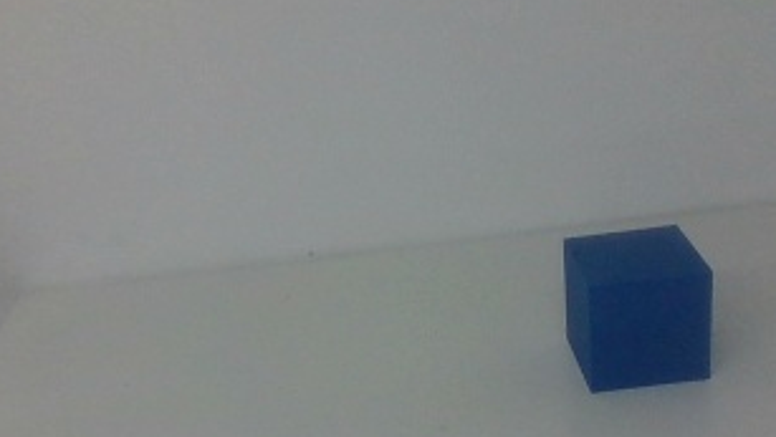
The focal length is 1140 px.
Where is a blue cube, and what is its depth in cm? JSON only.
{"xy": [640, 279], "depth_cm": 46.2}
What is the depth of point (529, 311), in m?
0.571
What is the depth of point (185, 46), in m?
0.602
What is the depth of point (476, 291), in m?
0.600
